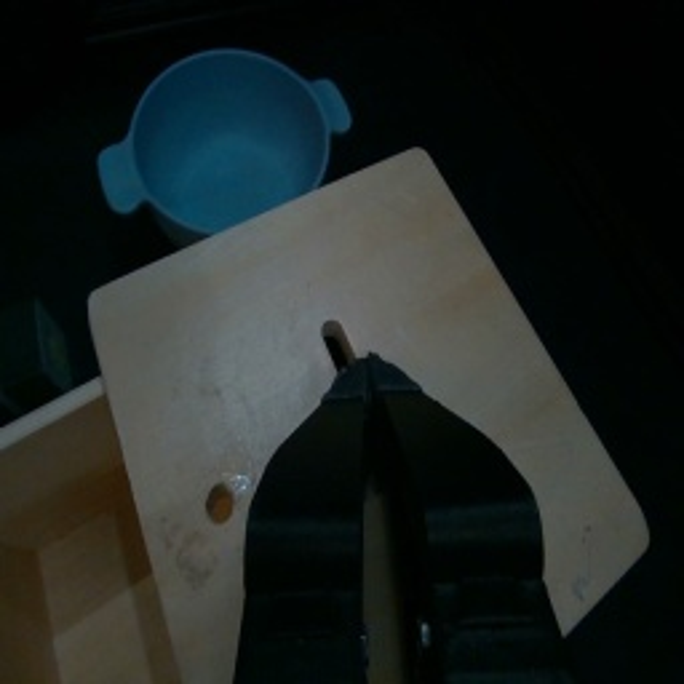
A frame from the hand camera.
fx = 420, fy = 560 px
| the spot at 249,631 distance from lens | 6.6cm |
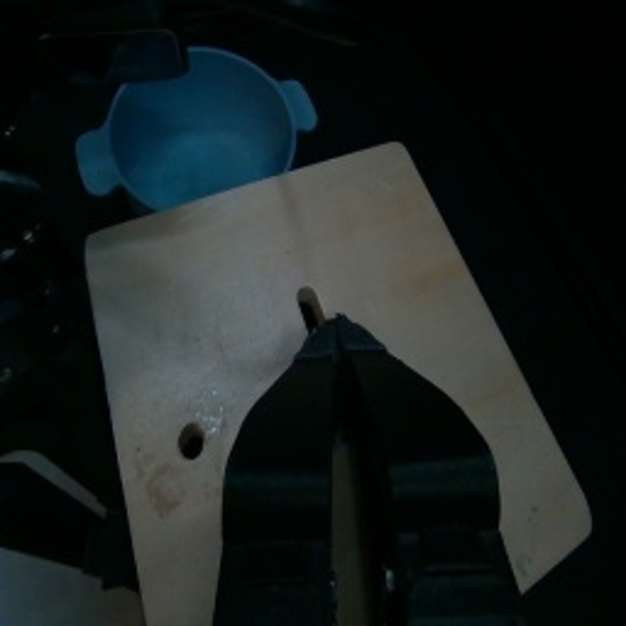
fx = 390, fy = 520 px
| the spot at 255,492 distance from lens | 7.0cm |
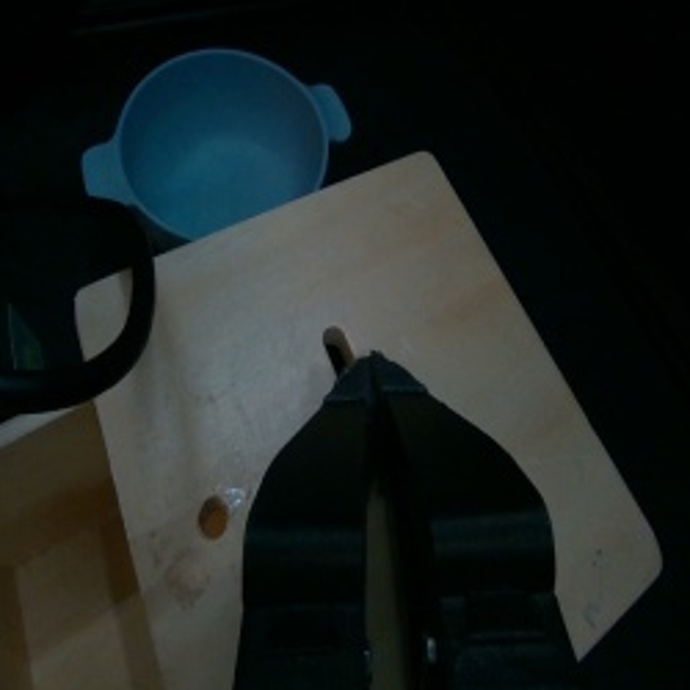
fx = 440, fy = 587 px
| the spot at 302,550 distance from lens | 7.0cm |
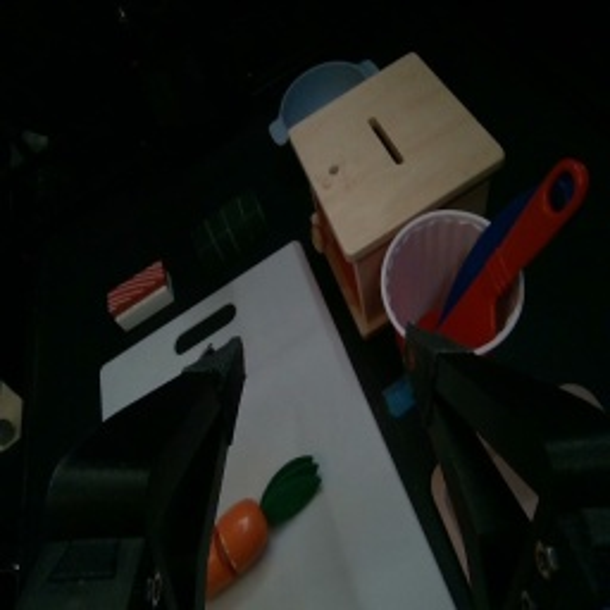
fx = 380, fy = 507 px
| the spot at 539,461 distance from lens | 7.3cm |
